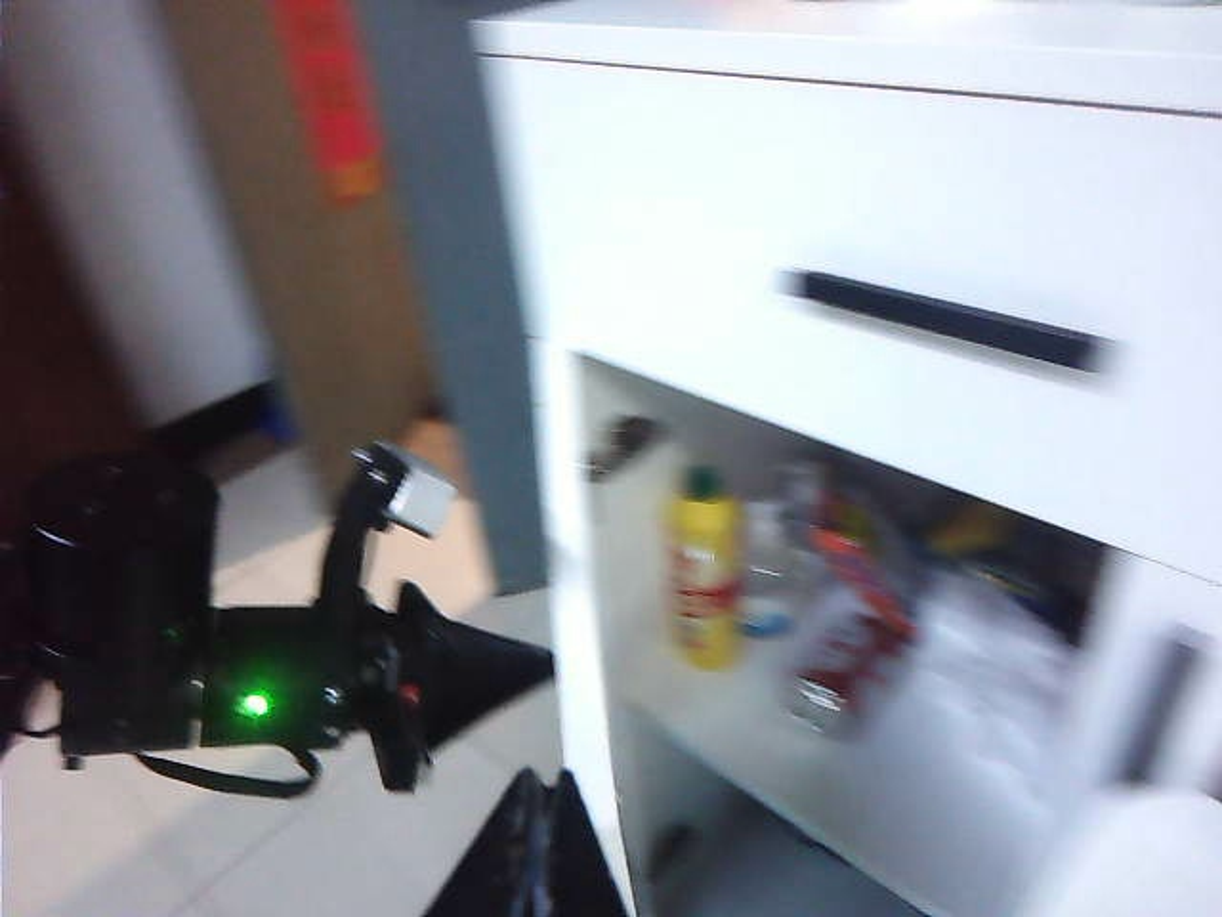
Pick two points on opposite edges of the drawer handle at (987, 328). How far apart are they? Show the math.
Real size: about 13.7 cm
Opposite edges: (797, 280), (1095, 355)
Apparent size = sqrt((1095 - 797)^2 + (355 - 280)^2) = 307 px
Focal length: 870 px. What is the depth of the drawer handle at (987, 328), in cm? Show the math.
Distance from the camera = focal length * real size / apparent size = 870 * 13.7 / 307 = 38.8 cm
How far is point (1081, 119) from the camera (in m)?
0.318
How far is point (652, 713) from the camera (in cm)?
84.0
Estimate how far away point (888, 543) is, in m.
0.880
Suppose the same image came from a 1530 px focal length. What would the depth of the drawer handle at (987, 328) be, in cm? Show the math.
Distance from the camera = focal length * real size / apparent size = 1530 * 13.7 / 307 = 68.3 cm
